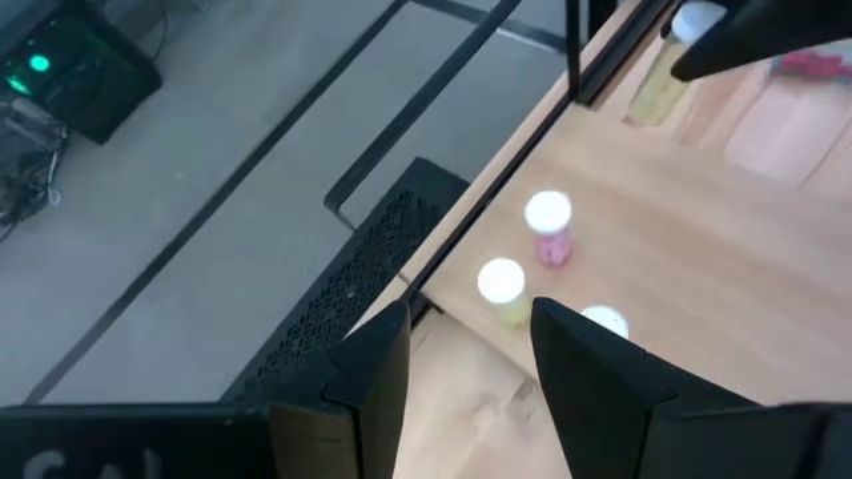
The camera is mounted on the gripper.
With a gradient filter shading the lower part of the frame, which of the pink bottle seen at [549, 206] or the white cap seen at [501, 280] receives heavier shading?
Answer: The white cap.
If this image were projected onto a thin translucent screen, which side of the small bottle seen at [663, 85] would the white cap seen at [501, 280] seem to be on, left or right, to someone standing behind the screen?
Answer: Right.
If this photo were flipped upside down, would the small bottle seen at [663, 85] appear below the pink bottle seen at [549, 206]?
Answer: Yes.
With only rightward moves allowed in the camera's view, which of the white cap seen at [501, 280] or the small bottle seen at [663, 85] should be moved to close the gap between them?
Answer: The white cap.
